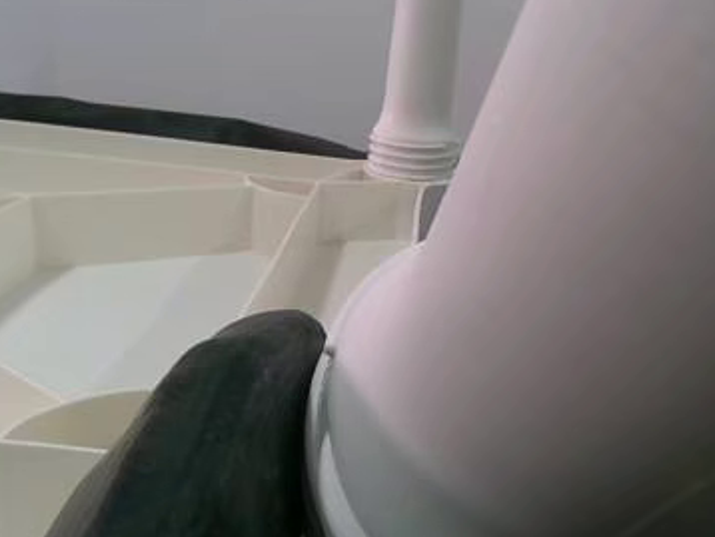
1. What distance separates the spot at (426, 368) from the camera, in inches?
2.4 inches.
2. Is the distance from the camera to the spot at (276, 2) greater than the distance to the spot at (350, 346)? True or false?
True.
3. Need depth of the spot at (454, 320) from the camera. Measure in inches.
2.3 inches.
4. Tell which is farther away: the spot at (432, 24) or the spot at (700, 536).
The spot at (432, 24).
